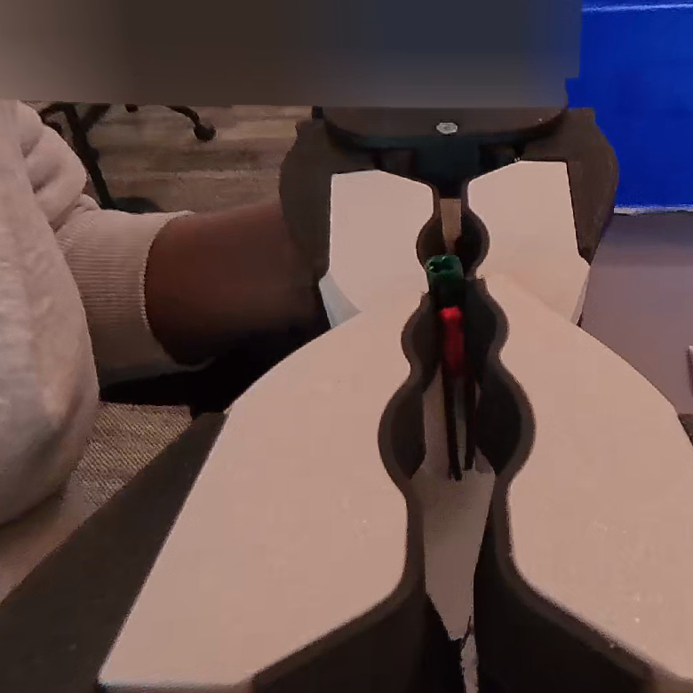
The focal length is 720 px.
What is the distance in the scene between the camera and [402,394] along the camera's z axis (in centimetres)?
9.8

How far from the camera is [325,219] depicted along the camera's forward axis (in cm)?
18.1

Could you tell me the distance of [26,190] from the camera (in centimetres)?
29.0

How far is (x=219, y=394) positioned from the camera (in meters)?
0.414

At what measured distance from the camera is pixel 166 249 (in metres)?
0.355

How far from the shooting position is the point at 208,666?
6.7 cm

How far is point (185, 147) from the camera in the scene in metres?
2.568

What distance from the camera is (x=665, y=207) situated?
13.90 inches

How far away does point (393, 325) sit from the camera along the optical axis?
0.112 metres
